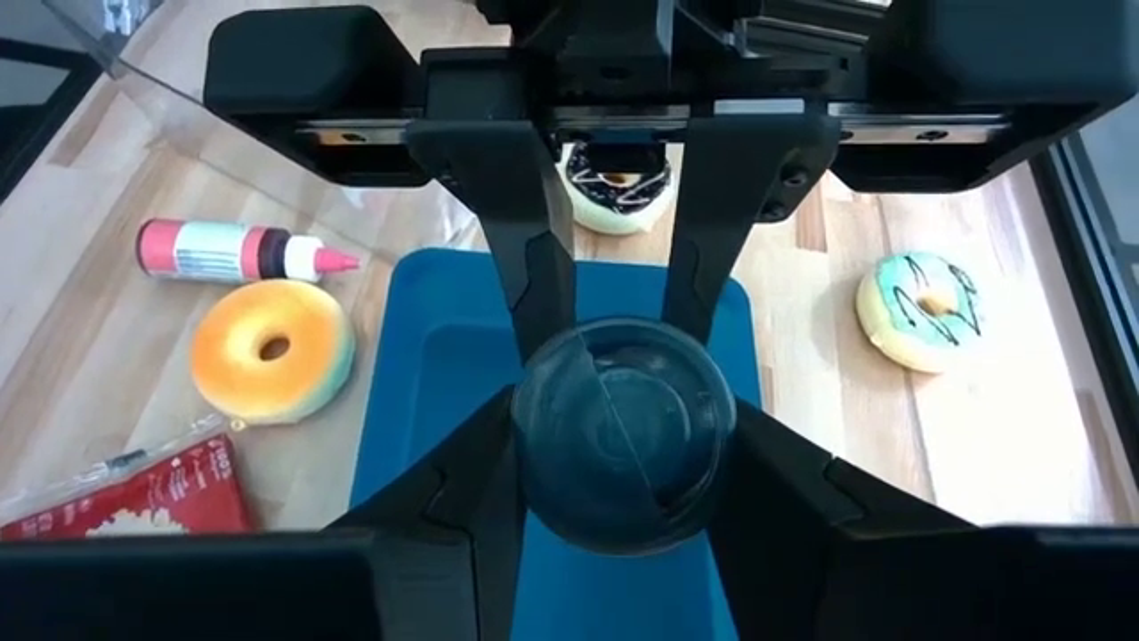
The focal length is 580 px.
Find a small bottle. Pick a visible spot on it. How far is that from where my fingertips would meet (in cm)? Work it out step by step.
Where the fingertips would meet: pixel (623, 414), depth ≈ 10.9 cm
Small bottle: pixel (223, 251), depth ≈ 32.8 cm
Ahead = object depth - fingertip depth = 32.8 - 10.9 = 21.9 cm
Right of the fingertips ≈ -20.7 cm
Down from the fingertips ≈ -5.5 cm
Straight-line distance = sqrt(ahead^2 + right^2 + down^2) = sqrt(21.9^2 + (-20.7)^2 + (-5.5)^2) = 30.6 cm
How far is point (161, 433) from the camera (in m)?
0.307
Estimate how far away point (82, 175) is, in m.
0.376
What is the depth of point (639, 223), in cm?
38.1
